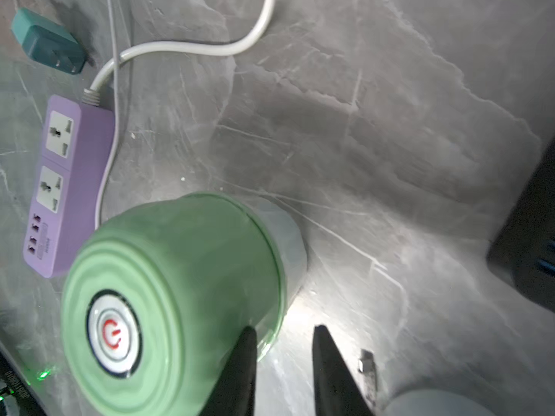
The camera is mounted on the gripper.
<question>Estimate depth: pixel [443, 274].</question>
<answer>15.3 cm</answer>
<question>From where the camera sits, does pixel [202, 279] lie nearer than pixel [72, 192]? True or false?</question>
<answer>True</answer>
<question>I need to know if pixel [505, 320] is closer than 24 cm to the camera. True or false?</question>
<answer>True</answer>
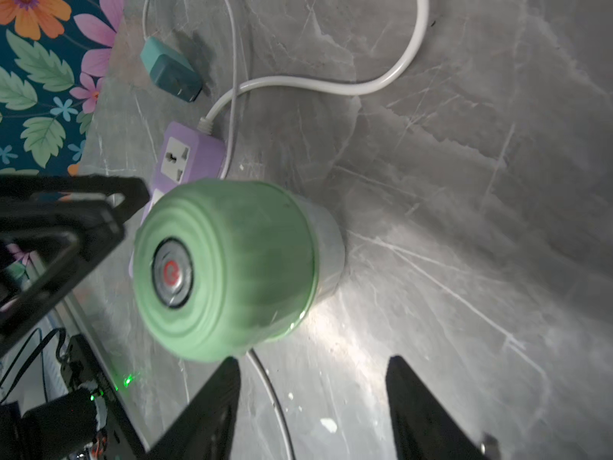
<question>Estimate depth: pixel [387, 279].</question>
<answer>17.9 cm</answer>
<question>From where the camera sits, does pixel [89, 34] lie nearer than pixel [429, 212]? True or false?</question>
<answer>False</answer>
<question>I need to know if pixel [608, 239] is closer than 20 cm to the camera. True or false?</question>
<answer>True</answer>
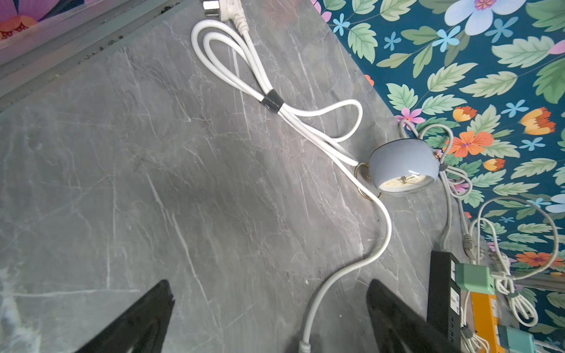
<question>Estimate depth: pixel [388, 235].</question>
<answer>32.2 cm</answer>
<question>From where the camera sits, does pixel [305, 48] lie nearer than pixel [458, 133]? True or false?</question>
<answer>True</answer>
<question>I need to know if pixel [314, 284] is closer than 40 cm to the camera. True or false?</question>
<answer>True</answer>
